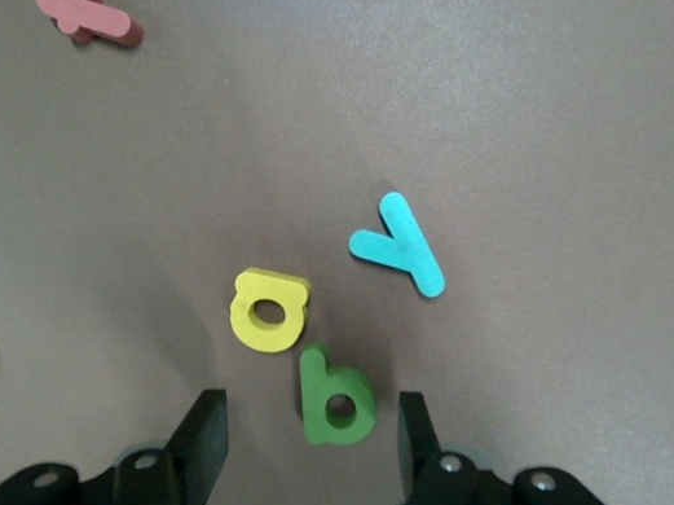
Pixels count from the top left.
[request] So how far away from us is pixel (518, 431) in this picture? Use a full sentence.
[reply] The range from the camera to pixel (518, 431) is 16.7 cm.
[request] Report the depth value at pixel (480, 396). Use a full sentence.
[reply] Looking through the camera, pixel (480, 396) is about 16.7 cm away.
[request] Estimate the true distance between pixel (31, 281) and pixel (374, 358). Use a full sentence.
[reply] Measured in 3D, the distance from pixel (31, 281) to pixel (374, 358) is 12.3 cm.
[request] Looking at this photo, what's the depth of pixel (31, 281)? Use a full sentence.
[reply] The depth of pixel (31, 281) is 17.8 cm.
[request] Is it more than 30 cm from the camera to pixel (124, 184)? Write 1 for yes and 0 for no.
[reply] 0
